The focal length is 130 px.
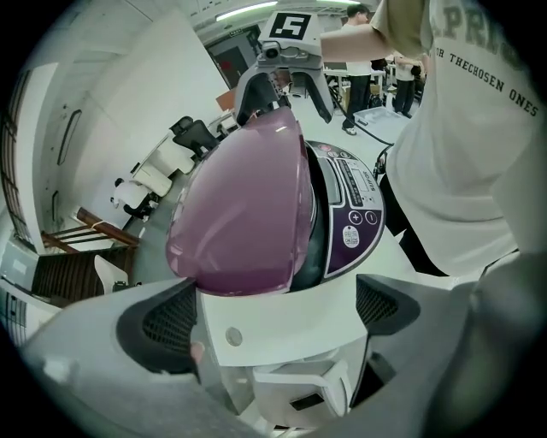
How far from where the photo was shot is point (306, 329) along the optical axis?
0.238m

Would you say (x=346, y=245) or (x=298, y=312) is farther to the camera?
(x=298, y=312)

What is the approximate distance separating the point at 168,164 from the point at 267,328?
2976 mm

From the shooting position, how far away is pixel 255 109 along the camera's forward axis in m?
0.186

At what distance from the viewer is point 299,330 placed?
0.241 m

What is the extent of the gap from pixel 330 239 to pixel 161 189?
9.789 ft

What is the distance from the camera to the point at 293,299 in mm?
281

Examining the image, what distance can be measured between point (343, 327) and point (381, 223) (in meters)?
0.262

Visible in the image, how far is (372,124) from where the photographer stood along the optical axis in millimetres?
1487

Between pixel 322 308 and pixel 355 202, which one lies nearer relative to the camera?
pixel 355 202

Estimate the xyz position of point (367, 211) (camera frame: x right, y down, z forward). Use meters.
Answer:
(0.103, -0.004, 0.126)

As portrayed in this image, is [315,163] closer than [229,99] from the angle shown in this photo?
Yes

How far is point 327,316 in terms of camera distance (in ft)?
0.779

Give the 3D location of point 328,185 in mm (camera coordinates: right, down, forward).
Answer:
(62, -36, 142)

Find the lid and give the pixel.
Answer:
[243, 205]

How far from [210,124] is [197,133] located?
1.876 feet

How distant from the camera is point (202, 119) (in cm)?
176.9

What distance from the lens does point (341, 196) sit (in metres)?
0.135
